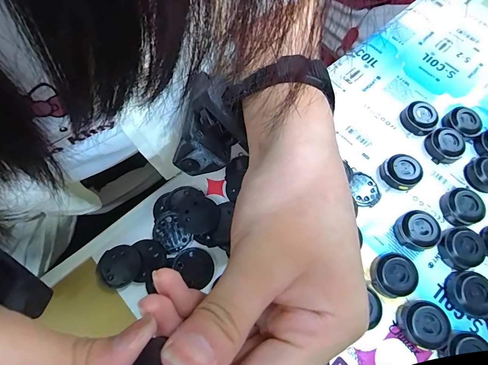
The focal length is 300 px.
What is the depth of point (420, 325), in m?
0.195
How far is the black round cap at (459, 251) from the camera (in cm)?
22.3
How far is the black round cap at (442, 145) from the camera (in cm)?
26.2
